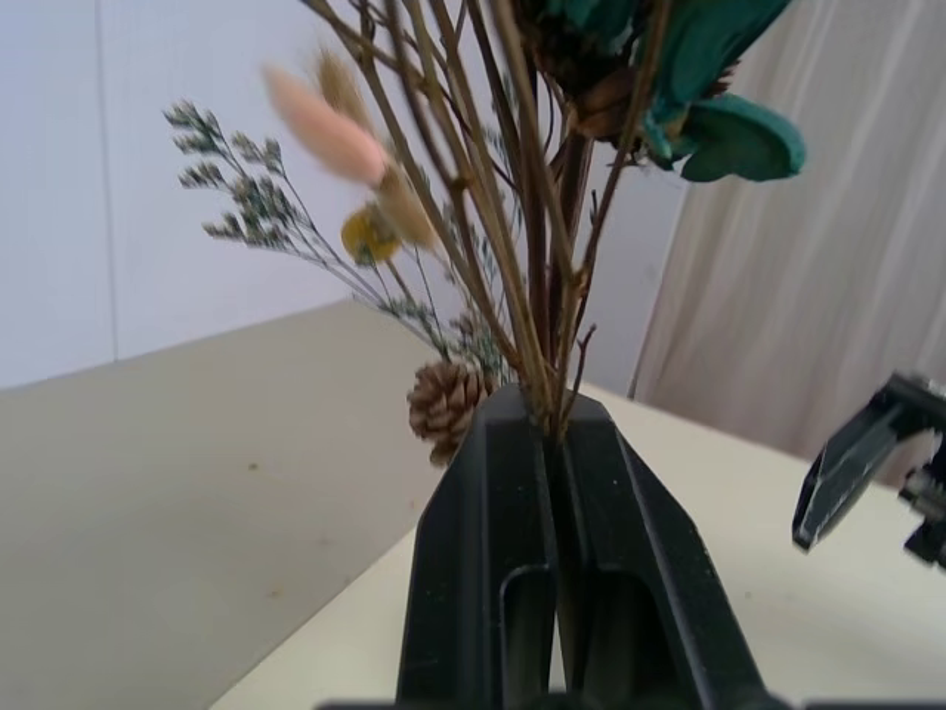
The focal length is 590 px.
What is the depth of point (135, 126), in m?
0.53
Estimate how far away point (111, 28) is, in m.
0.49
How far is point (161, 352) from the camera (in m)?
0.64
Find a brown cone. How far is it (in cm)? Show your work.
Location: (448, 391)
Opposite edges: (419, 437), (466, 365)
Span in the image = sqrt((466 - 419)^2 + (437 - 365)^2) = 86 px
Real span: about 3.0 cm
Depth = focal length * real span / span in the image = 590 * 3.0 / 86 = 20.6 cm
